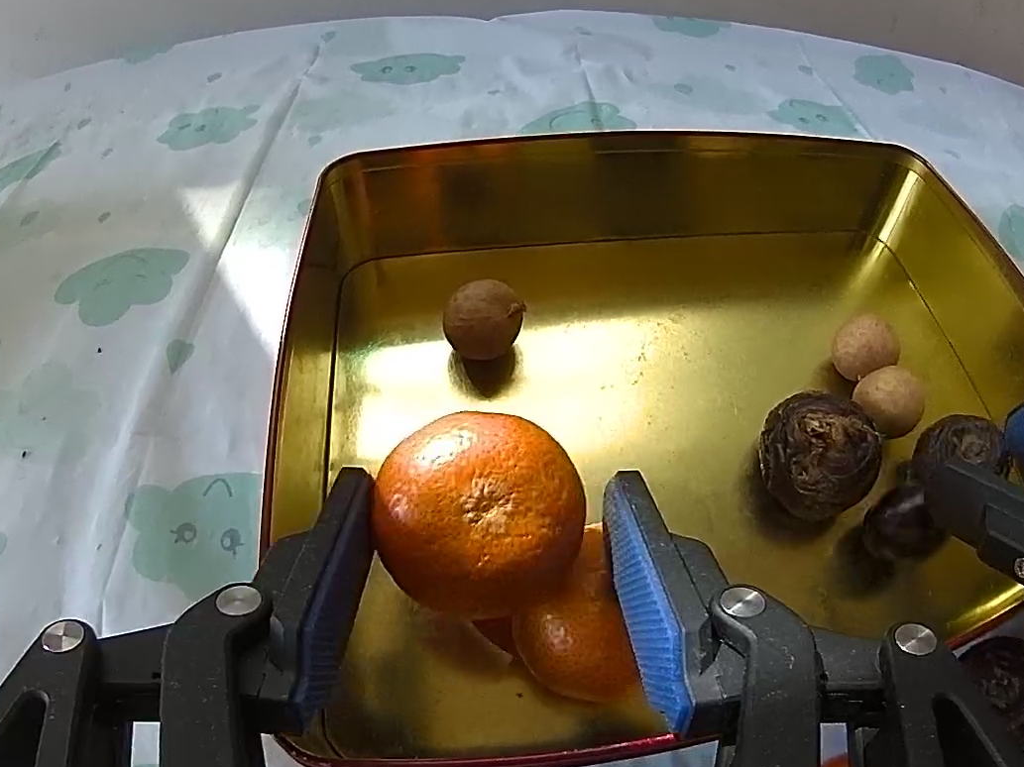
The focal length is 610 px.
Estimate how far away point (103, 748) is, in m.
0.052
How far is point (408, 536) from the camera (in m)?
0.102
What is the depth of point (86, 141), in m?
0.321
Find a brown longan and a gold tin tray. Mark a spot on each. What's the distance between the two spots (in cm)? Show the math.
Brown longan: at (481, 318), depth ~ 18.5 cm
Gold tin tray: at (682, 194), depth ~ 22.1 cm
Gap across the image ~ 9.0 cm
Depth gap = 22.1 - 18.5 = 3.6 cm
Total distance = sqrt(gap across the image**2 + depth gap**2) = sqrt(9.0**2 + 3.6**2) = 9.7 cm
